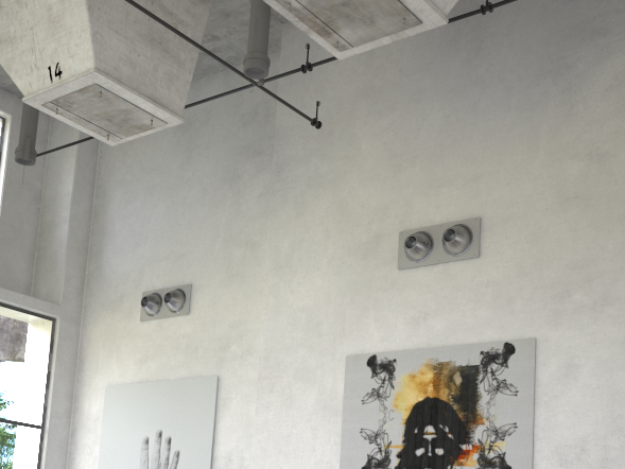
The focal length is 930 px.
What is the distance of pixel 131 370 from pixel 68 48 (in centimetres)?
600

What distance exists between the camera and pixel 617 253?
950 cm

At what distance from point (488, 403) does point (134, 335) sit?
20.7 feet

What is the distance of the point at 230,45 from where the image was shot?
13946mm

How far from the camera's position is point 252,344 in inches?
496

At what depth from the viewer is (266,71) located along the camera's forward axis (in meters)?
8.50

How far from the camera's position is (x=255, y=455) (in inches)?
449

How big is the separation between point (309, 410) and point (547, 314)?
10.2 feet

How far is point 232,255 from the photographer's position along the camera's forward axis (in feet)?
43.7

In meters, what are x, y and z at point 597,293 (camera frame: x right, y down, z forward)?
(2.83, 0.60, 9.46)

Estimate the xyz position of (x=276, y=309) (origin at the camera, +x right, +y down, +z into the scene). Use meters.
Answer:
(-0.46, 0.95, 11.93)

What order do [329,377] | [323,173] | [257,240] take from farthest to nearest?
[257,240] > [323,173] > [329,377]

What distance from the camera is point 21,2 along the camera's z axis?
31.7ft

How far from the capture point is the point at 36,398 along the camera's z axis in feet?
112

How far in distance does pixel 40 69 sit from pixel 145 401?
5.65m

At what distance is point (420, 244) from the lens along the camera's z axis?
10.7m

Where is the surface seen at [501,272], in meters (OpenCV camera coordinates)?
(2.02, 0.42, 10.18)

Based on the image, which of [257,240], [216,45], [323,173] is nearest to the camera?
[323,173]

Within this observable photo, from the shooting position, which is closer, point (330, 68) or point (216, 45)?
point (330, 68)

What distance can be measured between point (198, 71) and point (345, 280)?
16.1 feet

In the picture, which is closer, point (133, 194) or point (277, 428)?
point (277, 428)

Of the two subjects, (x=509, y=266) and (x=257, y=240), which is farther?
(x=257, y=240)

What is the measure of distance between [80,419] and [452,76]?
24.9 ft
